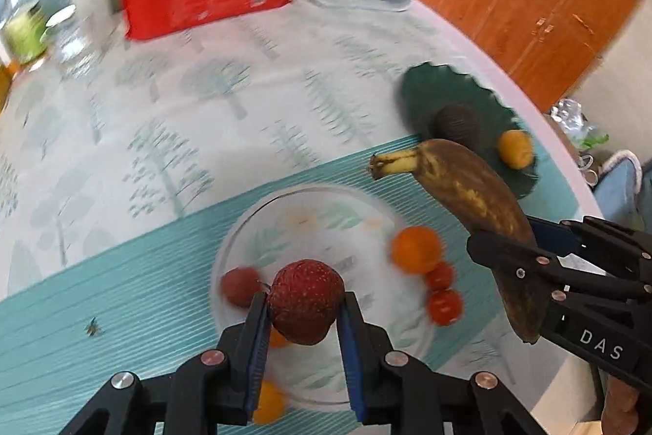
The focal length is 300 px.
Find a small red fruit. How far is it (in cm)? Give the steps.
Pixel: (240, 284)
Edges: (228, 302), (253, 268)
Size in the image = √((253 − 228)² + (302 − 268)²) = 42 px
Real size ≈ 3.1 cm
Depth = focal length × real size / size in the image = 300 × 3.1 / 42 = 22.1 cm
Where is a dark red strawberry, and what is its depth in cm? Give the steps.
Pixel: (307, 291)
Edges: (287, 339), (321, 262)
Size in the image = √((321 − 287)² + (339 − 262)²) = 84 px
Real size ≈ 3.2 cm
Depth = focal length × real size / size in the image = 300 × 3.2 / 84 = 11.4 cm
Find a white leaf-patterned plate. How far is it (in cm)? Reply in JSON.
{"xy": [343, 227], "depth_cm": 27.5}
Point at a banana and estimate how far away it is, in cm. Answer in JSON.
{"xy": [451, 172], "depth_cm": 13.4}
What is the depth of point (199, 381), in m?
0.07
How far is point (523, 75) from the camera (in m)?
1.27
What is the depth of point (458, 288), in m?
0.27
